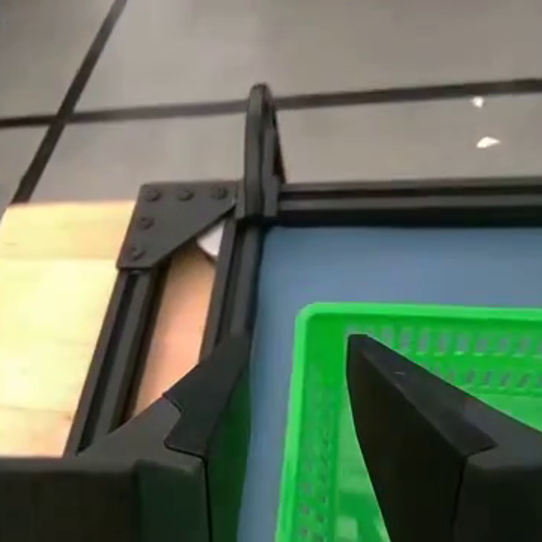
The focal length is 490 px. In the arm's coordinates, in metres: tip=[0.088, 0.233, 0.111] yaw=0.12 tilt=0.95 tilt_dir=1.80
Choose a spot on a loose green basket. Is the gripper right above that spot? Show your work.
Loose green basket: pixel (518, 375)
Going straight down, the gripper lands at: (313, 457)
Gap right in the picture ≈ 0.088 m
Gap up in the picture ≈ 0.035 m
Picture right, in the arm's axes = (cos(yaw), sin(yaw)) = (cos(0.12), sin(0.12)) = (0.993, 0.120)
Picture up, in the arm's axes = (-sin(yaw), cos(yaw)) = (-0.120, 0.993)
Move = gap right × picture right + gap up × picture up = 0.088 × (0.993, 0.120) + 0.035 × (-0.120, 0.993) = (0.083, 0.045) m
New position = tip + move = (0.088, 0.233) + (0.083, 0.045) = (0.171, 0.278) m
Distance to move = √(0.083² + 0.045²) = 0.094 m
Lined up (within 0.02 m)? 0.094 ≥ 0.02, so no
